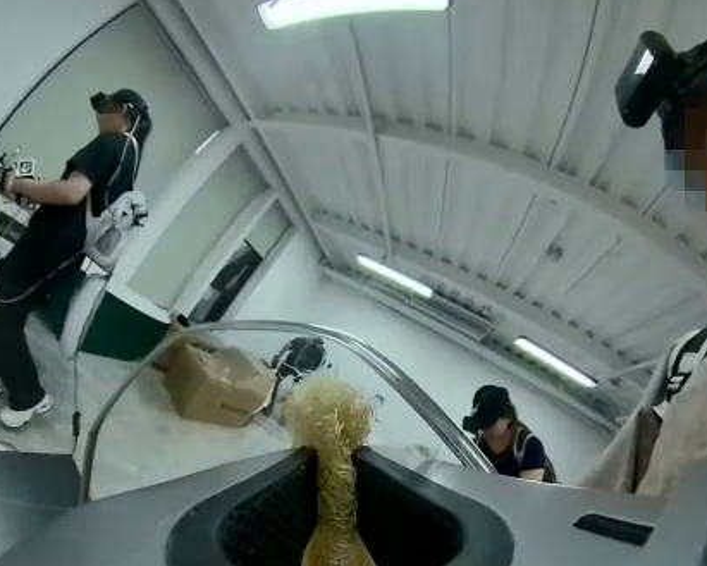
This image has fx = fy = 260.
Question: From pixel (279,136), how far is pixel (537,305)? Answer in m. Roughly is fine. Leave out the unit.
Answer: 3.7

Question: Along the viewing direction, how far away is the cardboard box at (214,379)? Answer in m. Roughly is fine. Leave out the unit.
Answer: 1.9

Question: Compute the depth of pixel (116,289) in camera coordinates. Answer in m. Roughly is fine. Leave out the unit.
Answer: 1.7

